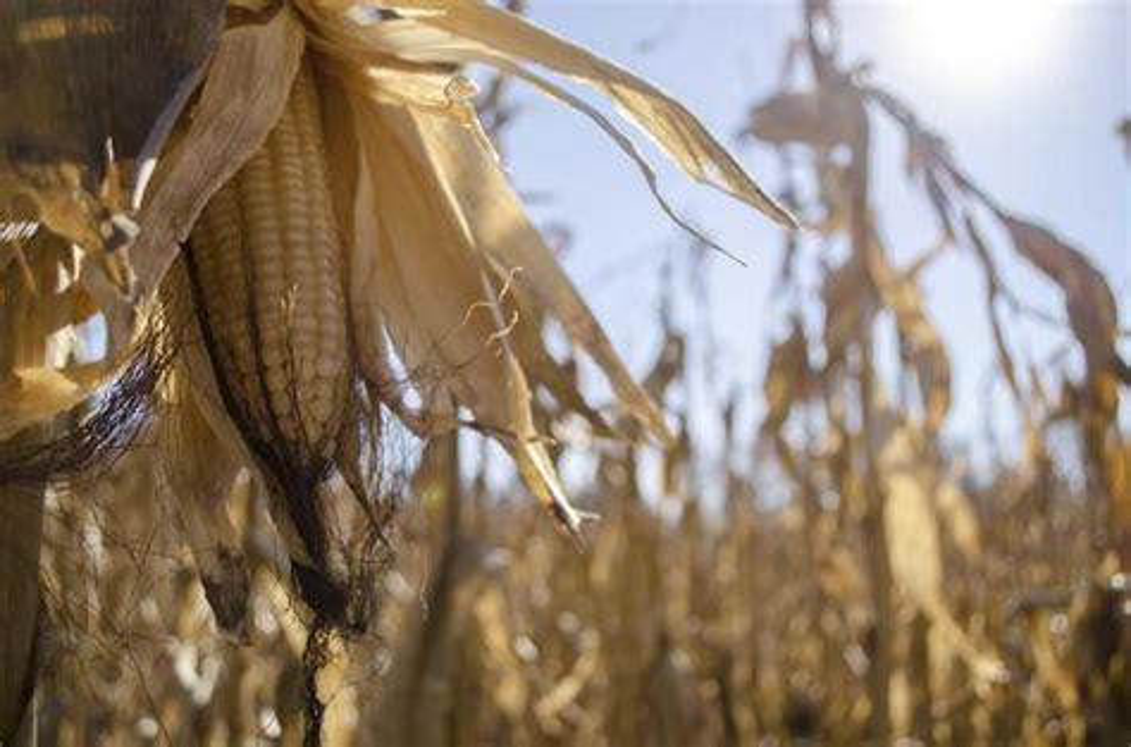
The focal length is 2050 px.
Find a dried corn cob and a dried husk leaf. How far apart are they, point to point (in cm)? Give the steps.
Dried corn cob: at (282, 318), depth ≈ 64.6 cm
Dried husk leaf: at (447, 318), depth ≈ 73.7 cm
Difference in the image plane ≈ 4.7 cm
Depth difference = 73.7 - 64.6 = 9.1 cm
Distance = √(difference in the image plane² + depth difference²) = √(4.7² + 9.1²) = 10.2 cm
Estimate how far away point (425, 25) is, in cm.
70.3
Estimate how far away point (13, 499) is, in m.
0.643
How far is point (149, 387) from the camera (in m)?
0.662
